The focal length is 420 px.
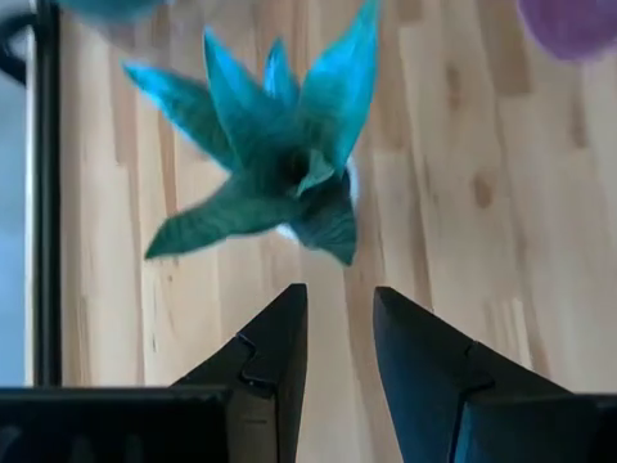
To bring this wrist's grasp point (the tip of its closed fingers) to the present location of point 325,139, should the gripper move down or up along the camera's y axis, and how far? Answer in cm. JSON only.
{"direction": "up", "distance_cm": 8.6}

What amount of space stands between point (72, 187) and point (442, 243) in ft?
1.410

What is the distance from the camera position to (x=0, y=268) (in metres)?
1.447

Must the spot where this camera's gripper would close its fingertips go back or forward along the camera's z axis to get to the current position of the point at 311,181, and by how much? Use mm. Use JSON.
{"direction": "forward", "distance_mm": 135}

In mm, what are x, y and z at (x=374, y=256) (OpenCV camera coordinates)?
(70, 27, 441)

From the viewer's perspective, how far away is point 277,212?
28.2cm

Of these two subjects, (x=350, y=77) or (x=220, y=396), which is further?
(x=350, y=77)

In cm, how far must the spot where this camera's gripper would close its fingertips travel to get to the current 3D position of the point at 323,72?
19.7

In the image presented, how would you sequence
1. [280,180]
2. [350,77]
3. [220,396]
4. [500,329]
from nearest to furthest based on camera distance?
1. [220,396]
2. [350,77]
3. [280,180]
4. [500,329]

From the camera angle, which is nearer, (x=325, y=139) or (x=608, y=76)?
(x=325, y=139)

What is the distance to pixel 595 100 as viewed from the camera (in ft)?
1.433

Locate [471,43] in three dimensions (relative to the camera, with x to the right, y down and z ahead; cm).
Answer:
(18.2, -21.0, 46.2)

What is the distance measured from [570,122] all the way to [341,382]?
0.365m

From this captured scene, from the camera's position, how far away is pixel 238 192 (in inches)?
11.24

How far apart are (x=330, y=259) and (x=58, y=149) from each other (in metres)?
0.355

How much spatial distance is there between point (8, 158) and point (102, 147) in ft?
4.379

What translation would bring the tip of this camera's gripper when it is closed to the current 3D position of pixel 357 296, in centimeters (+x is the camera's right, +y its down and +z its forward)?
(4.1, 4.8, 32.8)

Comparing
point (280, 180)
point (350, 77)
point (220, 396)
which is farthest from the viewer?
point (280, 180)

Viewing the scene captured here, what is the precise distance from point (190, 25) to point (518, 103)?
1.285 ft

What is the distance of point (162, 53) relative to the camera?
50.6 cm

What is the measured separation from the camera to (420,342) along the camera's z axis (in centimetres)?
7.4

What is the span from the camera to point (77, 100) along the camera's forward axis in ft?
1.672

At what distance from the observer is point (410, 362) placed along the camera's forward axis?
7.9 cm

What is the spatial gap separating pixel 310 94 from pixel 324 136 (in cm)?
3.2

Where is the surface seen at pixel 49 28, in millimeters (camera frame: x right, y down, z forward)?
(-328, -256, 526)

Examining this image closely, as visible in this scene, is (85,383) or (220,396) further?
(85,383)

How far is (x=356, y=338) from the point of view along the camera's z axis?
432 mm
